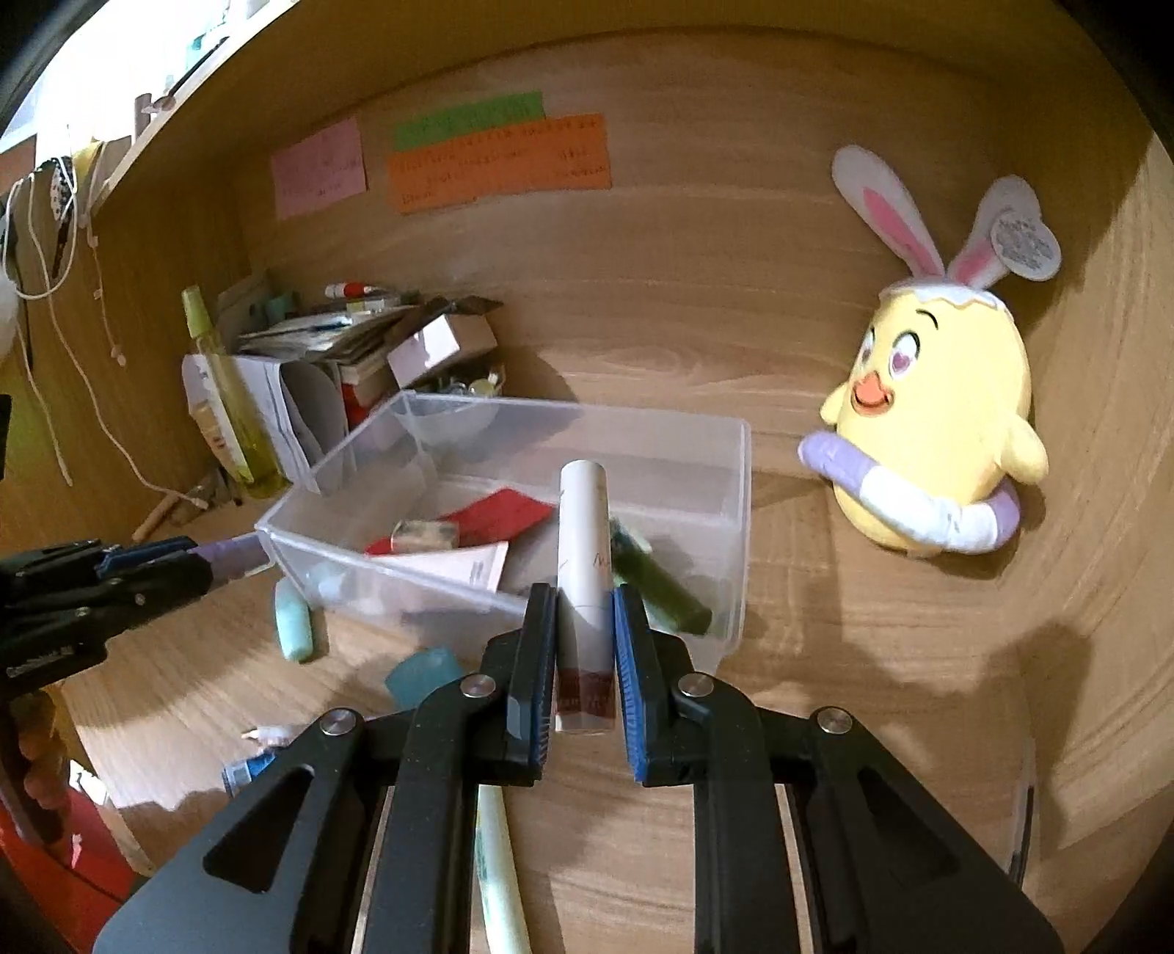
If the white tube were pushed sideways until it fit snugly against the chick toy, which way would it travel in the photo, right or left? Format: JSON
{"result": "right"}
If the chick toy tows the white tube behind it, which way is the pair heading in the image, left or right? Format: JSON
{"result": "right"}
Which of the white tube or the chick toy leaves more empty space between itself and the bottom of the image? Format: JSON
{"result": "the chick toy"}
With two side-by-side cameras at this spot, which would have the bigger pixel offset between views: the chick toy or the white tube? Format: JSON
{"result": "the white tube"}
